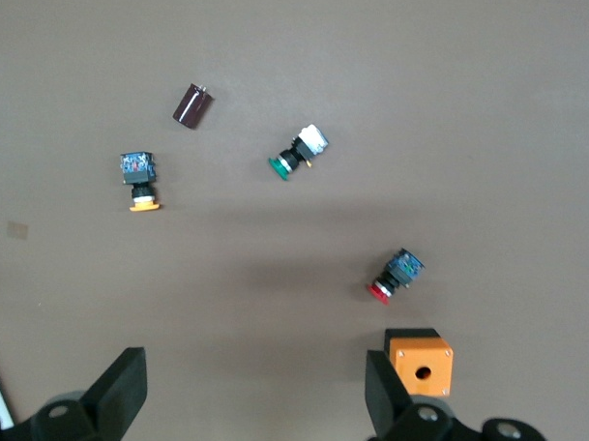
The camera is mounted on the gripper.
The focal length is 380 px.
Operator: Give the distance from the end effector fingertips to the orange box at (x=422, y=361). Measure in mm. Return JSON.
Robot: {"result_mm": 421}
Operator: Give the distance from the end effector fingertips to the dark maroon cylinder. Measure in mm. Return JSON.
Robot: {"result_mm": 398}
